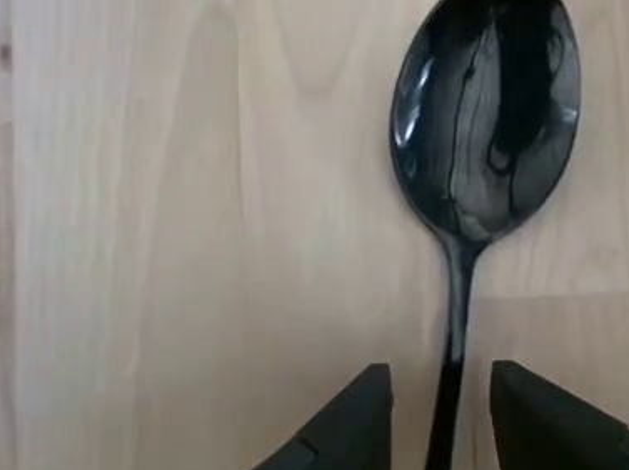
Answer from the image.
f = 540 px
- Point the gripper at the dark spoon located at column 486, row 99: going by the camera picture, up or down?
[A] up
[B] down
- A
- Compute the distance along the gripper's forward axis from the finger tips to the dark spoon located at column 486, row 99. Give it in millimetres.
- 23 mm
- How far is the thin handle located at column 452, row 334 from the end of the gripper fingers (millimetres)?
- 13 mm
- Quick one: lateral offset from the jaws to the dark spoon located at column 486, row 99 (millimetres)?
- right 8 mm
